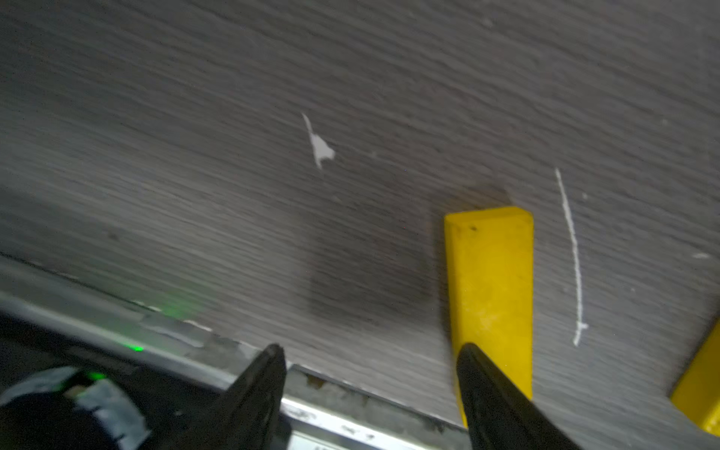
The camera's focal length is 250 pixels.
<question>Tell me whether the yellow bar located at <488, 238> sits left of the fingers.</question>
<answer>No</answer>
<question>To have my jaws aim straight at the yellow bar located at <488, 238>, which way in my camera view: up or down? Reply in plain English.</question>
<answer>In image space, the end effector points at the yellow bar located at <488, 238> after moving up.</answer>
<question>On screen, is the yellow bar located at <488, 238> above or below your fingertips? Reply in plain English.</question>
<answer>The yellow bar located at <488, 238> appears above the fingertips in the picture.</answer>
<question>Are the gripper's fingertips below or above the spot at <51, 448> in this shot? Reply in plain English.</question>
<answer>The gripper's fingertips appear above the spot at <51, 448> in the shot.</answer>
